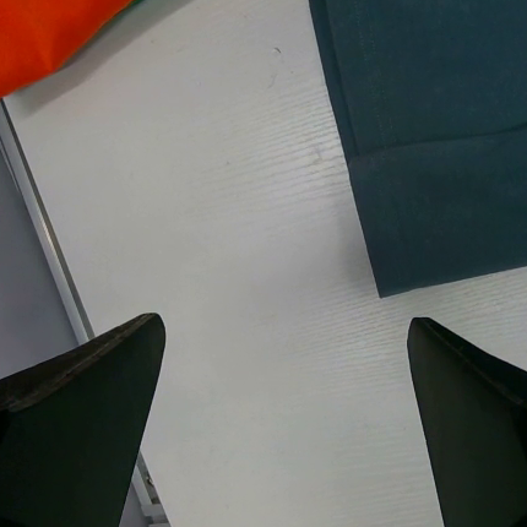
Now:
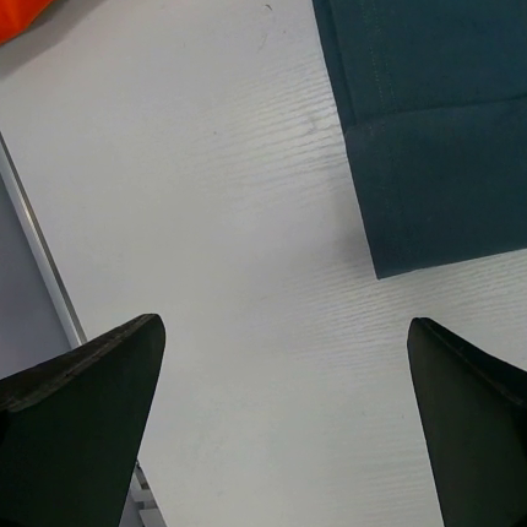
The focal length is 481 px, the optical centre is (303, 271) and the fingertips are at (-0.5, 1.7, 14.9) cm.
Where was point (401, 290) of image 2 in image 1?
[401, 308]
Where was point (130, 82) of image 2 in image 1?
[149, 116]
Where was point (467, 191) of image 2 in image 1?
[461, 217]
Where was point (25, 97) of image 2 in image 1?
[51, 131]
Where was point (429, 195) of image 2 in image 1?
[426, 220]
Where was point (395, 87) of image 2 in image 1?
[393, 122]
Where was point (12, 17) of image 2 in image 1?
[45, 60]
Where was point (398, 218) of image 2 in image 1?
[398, 241]
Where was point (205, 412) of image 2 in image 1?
[215, 426]
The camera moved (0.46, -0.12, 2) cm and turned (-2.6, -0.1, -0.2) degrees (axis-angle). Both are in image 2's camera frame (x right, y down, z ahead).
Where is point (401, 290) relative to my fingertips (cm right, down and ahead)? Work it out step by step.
In image 1: (401, 308)
Lens distortion: small
Corrected for the turn = (401, 308) rotated by (2.6, 0.1, 0.2) degrees = (402, 286)
Disparity in y = 286 - 290 = -4 px, too small to triangulate
Depth ~ 27.9 cm
Right of the camera = (x - centre x) * depth / focal length = (401 - 303) * 27.9 / 481 = 5.7 cm
Down from the camera = (y - centre y) * depth / focal length = (290 - 271) * 27.9 / 481 = 1.1 cm
From the fingertips = (right, down, depth) - fingertips = (5.7, 1.1, 27.9) - (-0.5, 1.7, 14.9) = (6.2, -0.6, 13.0) cm
If I closed now, would that point be between the fingertips? no
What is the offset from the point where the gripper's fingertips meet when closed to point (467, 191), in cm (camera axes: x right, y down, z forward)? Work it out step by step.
In image 1: (461, 217)
Lens distortion: small
Corrected for the turn = (461, 217) rotated by (2.6, 0.1, 0.2) degrees = (463, 195)
Disparity in x = 463 - 467 = -4 px, too small to triangulate
Depth ~ 24.8 cm
Right of the camera = (x - centre x) * depth / focal length = (467 - 303) * 24.8 / 481 = 8.5 cm
Down from the camera = (y - centre y) * depth / focal length = (191 - 271) * 24.8 / 481 = -4.1 cm
From the fingertips = (right, down, depth) - fingertips = (8.5, -4.1, 24.8) - (-0.5, 1.7, 14.9) = (9.0, -5.8, 9.9) cm
If I closed now, would that point be between the fingertips? no
